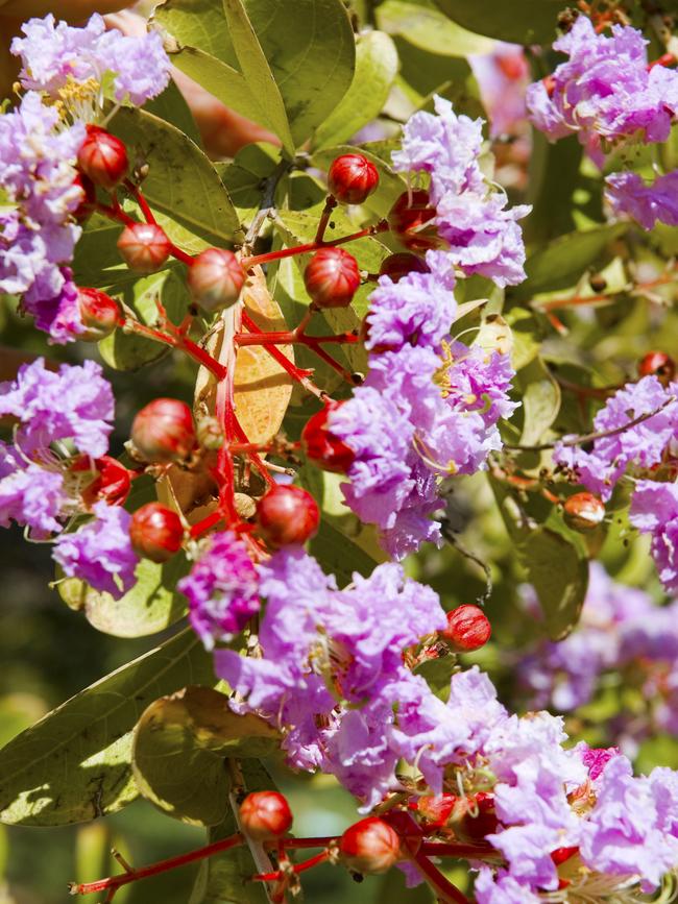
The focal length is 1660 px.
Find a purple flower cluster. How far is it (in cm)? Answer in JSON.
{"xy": [463, 195], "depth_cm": 20.9}
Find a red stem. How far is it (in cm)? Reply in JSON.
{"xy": [158, 868], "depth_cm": 20.5}
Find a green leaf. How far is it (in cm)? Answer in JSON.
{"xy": [194, 753], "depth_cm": 20.7}
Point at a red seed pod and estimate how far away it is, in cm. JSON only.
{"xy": [325, 443], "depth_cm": 19.5}
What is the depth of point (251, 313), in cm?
21.6
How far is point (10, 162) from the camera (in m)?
0.194
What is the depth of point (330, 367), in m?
0.225
